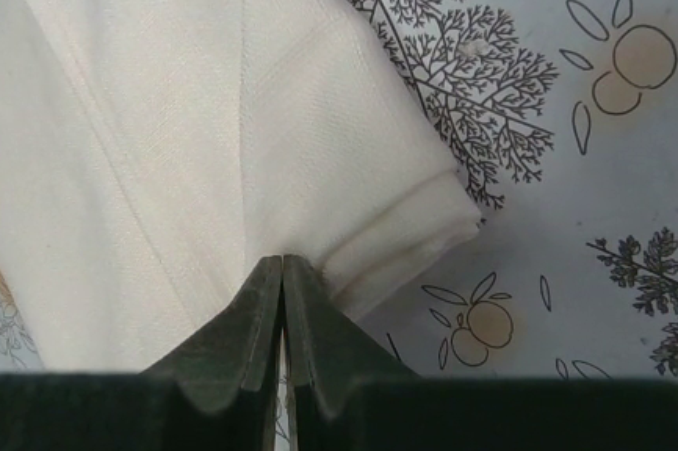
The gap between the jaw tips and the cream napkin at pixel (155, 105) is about six centimetres.
